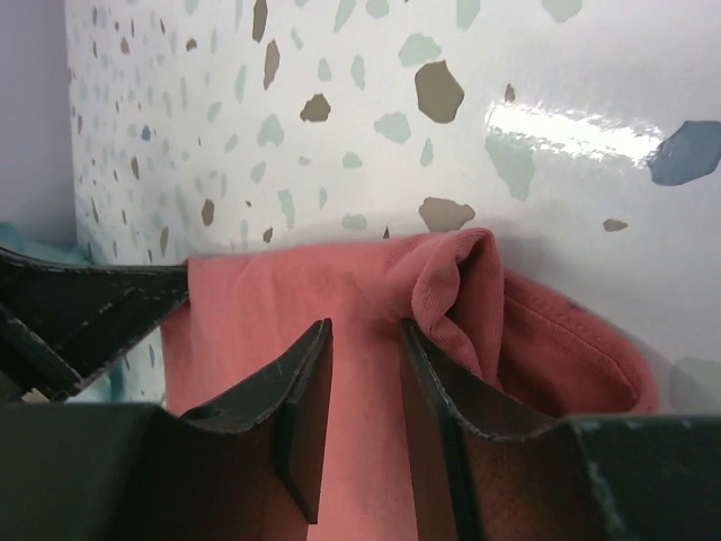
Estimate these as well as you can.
Between the cloth @ (259,306) and pixel (291,54), how far is it?
(A) 4.3 in
(B) 2.3 in
(C) 1.2 in
-> (A) 4.3 in
Between pixel (696,79) and pixel (284,513), how far is it?
(A) 7.1 in
(B) 10.9 in
(C) 3.0 in
(D) 4.6 in
-> (D) 4.6 in
Between pixel (343,201) and pixel (16,145), how far is it?
(A) 4.6 in
(B) 19.4 in
(C) 9.4 in
(D) 2.2 in
-> (B) 19.4 in
Between pixel (314,26) and pixel (443,464), how far is it?
(A) 4.3 in
(B) 6.7 in
(C) 2.8 in
-> (B) 6.7 in
closer one? pixel (284,513) / the cloth @ (259,306)
(A) pixel (284,513)
(B) the cloth @ (259,306)
-> (A) pixel (284,513)
